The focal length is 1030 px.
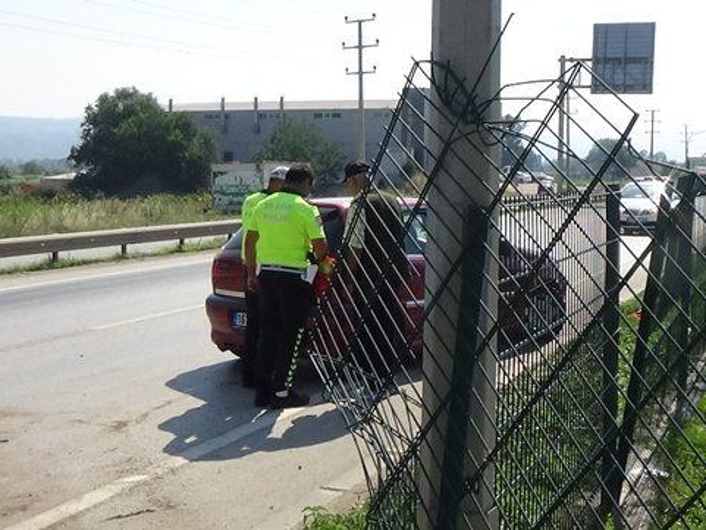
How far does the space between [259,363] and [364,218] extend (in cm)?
381

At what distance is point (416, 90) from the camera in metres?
3.30

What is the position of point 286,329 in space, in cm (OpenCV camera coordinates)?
(-49, 48, 760)

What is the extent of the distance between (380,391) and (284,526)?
6.31ft

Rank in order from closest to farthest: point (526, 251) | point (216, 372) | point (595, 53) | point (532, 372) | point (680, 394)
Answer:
point (680, 394) < point (532, 372) < point (526, 251) < point (216, 372) < point (595, 53)

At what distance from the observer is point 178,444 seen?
6.89 metres

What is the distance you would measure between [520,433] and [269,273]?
173 inches

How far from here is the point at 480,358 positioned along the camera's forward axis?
3.19 meters

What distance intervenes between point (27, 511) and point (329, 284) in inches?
96.9

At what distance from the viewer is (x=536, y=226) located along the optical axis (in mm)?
5309

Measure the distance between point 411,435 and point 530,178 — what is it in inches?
41.2

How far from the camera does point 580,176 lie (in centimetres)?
350

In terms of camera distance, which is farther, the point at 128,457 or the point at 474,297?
the point at 128,457

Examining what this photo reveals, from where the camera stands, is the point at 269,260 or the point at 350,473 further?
the point at 269,260

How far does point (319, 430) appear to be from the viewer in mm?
7252

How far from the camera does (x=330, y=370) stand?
4.47m

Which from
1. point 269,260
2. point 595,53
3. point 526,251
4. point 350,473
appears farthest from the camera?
point 595,53

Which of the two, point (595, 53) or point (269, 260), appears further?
point (595, 53)

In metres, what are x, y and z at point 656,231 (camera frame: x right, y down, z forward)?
(0.96, -0.11, 3.20)

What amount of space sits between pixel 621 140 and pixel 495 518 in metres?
1.45

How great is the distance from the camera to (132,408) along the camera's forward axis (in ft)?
25.8

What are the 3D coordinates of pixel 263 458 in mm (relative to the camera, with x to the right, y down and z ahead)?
(-569, 1234, 6564)

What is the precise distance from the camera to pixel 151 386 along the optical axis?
28.3 feet
